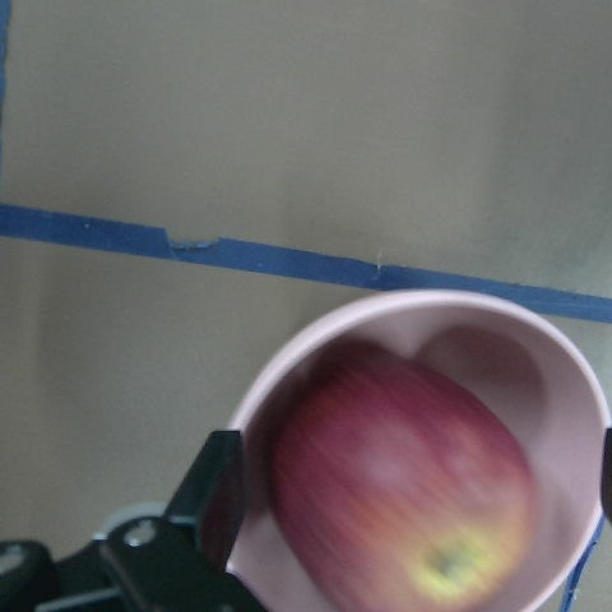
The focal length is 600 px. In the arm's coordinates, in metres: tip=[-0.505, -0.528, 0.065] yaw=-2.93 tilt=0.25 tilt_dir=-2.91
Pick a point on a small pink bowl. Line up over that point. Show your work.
Small pink bowl: pixel (485, 341)
Spot straight below the gripper: (420, 448)
Gap right in the picture: about 0.036 m
Gap up in the picture: about 0.016 m
Picture right, in the arm's axes = (cos(yaw), sin(yaw)) = (cos(-2.93), sin(-2.93)) = (-0.978, -0.210)
Picture up, in the arm's axes = (-sin(yaw), cos(yaw)) = (0.210, -0.978)
Move = gap right * picture right + gap up * picture up = 0.036 * (-0.978, -0.210) + 0.016 * (0.210, -0.978) = (-0.032, -0.023) m
New position = tip + move = (-0.505, -0.528) + (-0.032, -0.023) = (-0.537, -0.551) m
Distance to move = sqrt((-0.032)^2 + (-0.023)^2) = 0.039 m
Lined up to begin with (within 0.02 m)? 0.039 >= 0.02, so no
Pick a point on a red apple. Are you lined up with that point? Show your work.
Red apple: pixel (406, 491)
Spot straight below the gripper: (420, 448)
Gap right in the picture: about -0.006 m
Gap up in the picture: about -0.009 m
Picture right, in the arm's axes = (cos(yaw), sin(yaw)) = (cos(-2.93), sin(-2.93)) = (-0.978, -0.210)
Picture up, in the arm's axes = (-sin(yaw), cos(yaw)) = (0.210, -0.978)
Move = gap right * picture right + gap up * picture up = -0.006 * (-0.978, -0.210) + (-0.009) * (0.210, -0.978) = (0.004, 0.010) m
New position = tip + move = (-0.505, -0.528) + (0.004, 0.010) = (-0.501, -0.518) m
Distance to move = sqrt(0.004^2 + 0.010^2) = 0.011 m
Lined up (within 0.02 m)? 0.011 < 0.02, so yes
